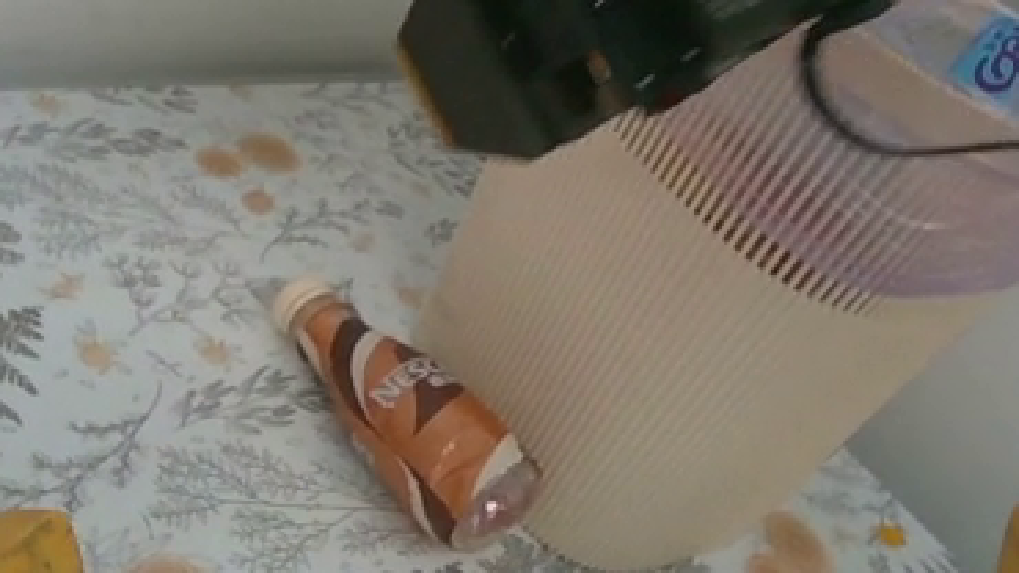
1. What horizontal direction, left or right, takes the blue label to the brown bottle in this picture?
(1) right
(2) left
2
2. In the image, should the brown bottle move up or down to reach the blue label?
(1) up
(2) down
1
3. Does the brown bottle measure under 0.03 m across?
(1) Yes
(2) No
2
